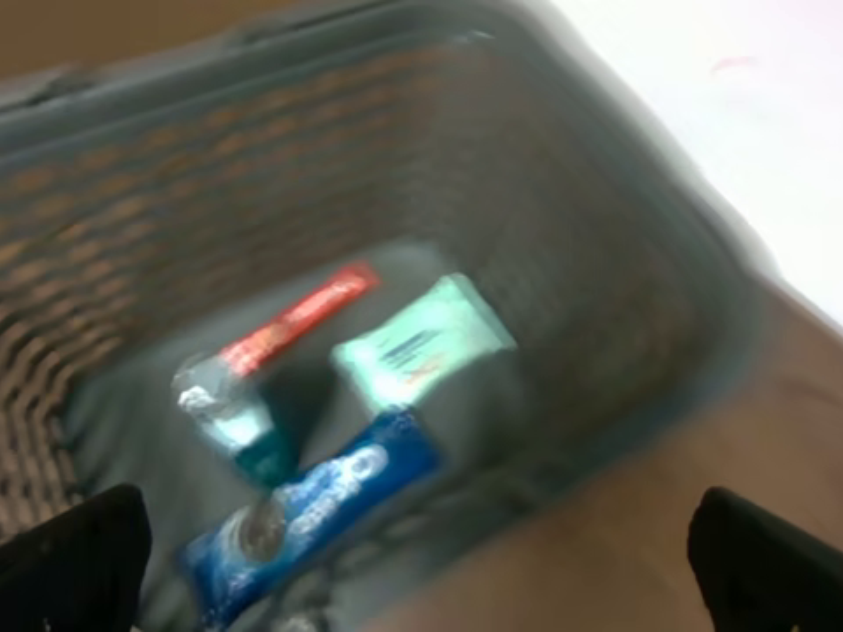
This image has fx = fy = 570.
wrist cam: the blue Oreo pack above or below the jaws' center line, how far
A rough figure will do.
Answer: 0.25 m down.
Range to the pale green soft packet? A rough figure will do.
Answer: 0.51 m.
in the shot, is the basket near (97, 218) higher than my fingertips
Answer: Yes.
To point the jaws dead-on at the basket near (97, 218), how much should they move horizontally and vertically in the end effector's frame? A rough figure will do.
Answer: 0.20 m to the left / 0.03 m down.
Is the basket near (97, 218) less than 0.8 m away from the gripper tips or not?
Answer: Yes.
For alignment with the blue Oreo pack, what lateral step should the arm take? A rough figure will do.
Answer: 0.10 m to the left.
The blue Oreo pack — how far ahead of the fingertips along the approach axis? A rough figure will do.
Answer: 0.23 m.
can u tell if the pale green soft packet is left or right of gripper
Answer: Right.
